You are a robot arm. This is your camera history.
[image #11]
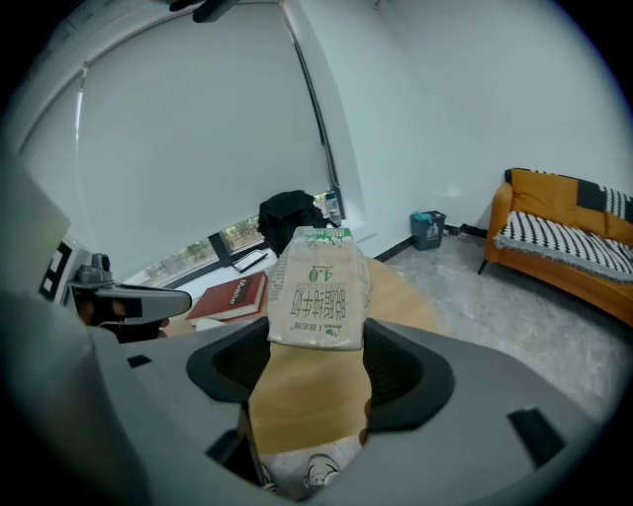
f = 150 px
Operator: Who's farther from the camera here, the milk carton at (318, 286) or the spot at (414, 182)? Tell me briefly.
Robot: Looks like the spot at (414, 182).
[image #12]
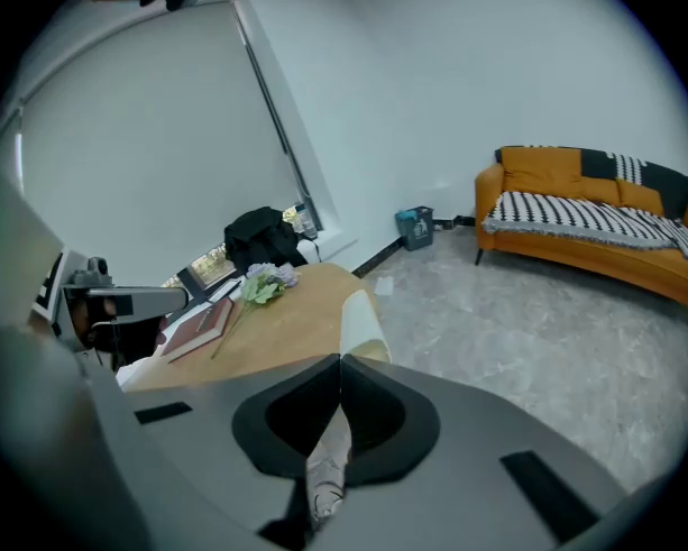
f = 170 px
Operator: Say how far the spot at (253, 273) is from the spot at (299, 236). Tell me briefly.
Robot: I get 50.6 centimetres.
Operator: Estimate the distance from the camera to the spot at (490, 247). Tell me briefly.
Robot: Looks like 73.1 centimetres.
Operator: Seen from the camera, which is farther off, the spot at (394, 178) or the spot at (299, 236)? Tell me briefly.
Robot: the spot at (394, 178)
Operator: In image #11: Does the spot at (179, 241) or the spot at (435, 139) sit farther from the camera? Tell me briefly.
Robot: The farther one is the spot at (435, 139).
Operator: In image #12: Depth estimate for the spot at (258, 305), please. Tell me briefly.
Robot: About 44.6 centimetres from the camera.
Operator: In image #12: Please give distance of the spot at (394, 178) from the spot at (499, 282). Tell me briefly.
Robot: It's about 101.0 centimetres.
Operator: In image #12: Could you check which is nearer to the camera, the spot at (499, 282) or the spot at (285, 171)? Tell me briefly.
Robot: The nearer one is the spot at (499, 282).
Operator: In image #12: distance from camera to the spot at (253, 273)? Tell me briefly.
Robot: I'd say 42.7 centimetres.
